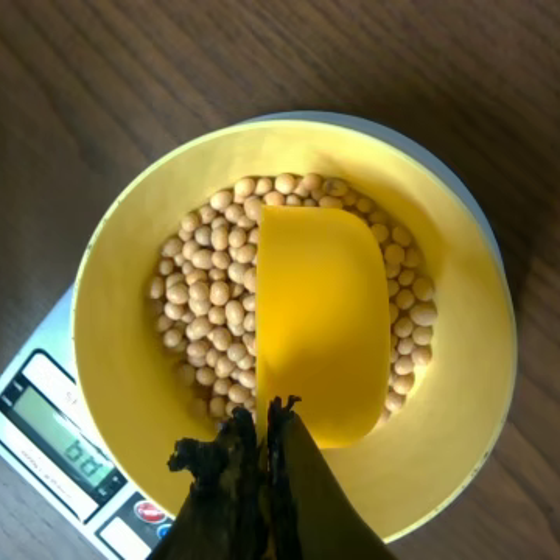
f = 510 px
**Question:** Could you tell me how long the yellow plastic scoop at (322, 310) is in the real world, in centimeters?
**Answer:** roughly 6 centimeters

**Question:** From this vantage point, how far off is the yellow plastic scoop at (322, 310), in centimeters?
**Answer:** roughly 11 centimeters

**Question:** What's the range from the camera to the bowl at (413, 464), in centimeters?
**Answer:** roughly 14 centimeters

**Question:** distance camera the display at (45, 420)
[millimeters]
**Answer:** roughly 222 millimeters

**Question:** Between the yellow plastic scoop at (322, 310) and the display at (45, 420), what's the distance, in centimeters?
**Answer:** roughly 16 centimeters

